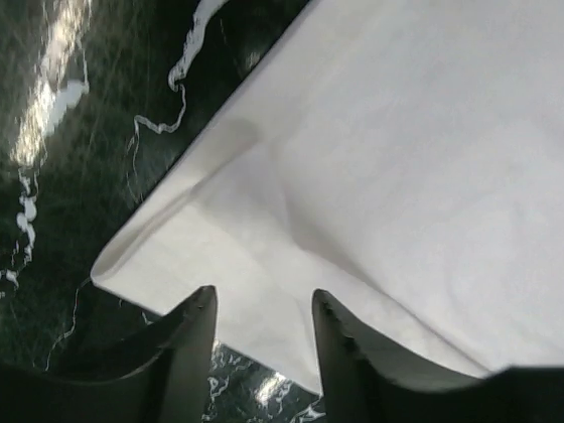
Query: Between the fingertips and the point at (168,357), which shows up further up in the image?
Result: the fingertips
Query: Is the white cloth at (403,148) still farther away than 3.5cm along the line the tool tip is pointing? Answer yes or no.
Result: yes
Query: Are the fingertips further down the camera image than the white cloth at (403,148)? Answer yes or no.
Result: yes
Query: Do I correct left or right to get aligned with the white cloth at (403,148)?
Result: right
